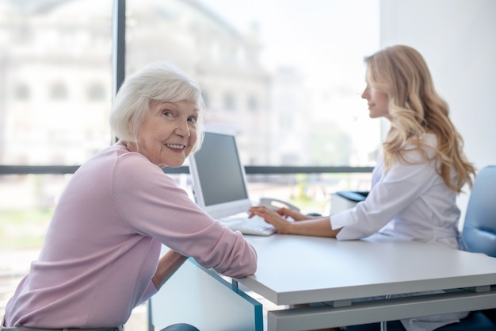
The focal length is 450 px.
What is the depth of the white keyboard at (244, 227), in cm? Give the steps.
Edge pixels: (221, 223), (273, 227)
Real span ≈ 22.1 cm
Span in the image = √((273 − 221)² + (227 − 223)²) = 52 px
Depth = focal length × real span / span in the image = 450 × 22.1 / 52 = 191.2 cm
